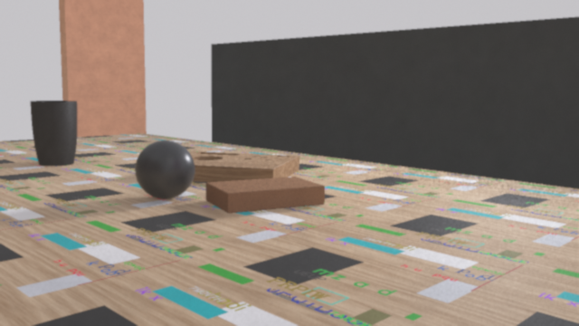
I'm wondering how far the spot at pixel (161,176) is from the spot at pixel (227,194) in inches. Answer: 3.4 inches.
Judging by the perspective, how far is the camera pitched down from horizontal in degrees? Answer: 8°.
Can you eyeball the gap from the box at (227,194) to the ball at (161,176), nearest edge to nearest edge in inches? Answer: 0.7 inches.
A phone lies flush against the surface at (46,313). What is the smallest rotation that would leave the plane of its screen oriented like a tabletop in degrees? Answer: 0°.
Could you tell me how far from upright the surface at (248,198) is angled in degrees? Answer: 0°.
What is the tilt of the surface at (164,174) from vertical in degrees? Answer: 1°.
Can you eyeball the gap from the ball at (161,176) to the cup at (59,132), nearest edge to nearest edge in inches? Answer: 11.5 inches.
